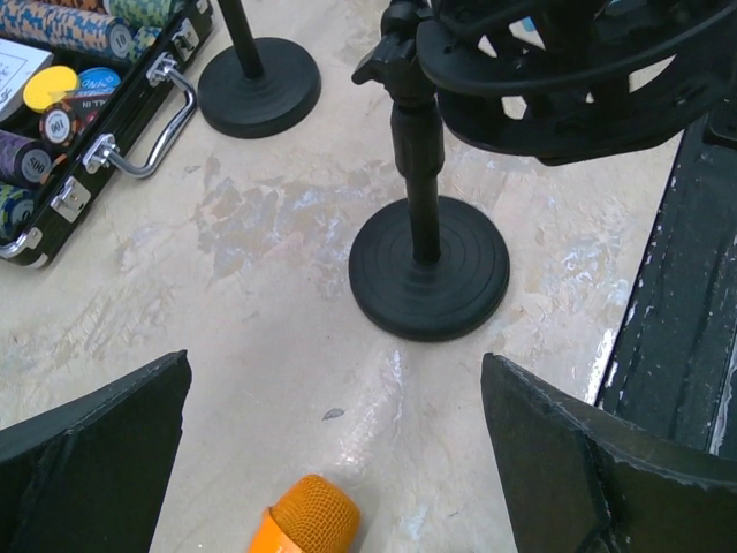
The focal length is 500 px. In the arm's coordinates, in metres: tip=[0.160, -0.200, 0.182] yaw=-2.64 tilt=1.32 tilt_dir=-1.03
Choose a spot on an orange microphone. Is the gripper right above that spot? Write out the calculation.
Orange microphone: pixel (311, 523)
Going straight down, the gripper lands at: (381, 449)
Offset right in the picture ≈ -0.032 m
Offset up in the picture ≈ -0.042 m
Picture right, in the arm's axes = (cos(yaw), sin(yaw)) = (cos(-2.64), sin(-2.64)) = (-0.877, -0.481)
Picture up, in the arm's axes = (-sin(yaw), cos(yaw)) = (0.481, -0.877)
Move = offset right · picture right + offset up · picture up = -0.032 · (-0.877, -0.481) + (-0.042) · (0.481, -0.877) = (0.008, 0.052) m
New position = tip + move = (0.160, -0.200) + (0.008, 0.052) = (0.168, -0.148) m
Distance to move = √(0.008² + 0.052²) = 0.053 m
Lined up (within 0.02 m)? 0.053 ≥ 0.02, so no
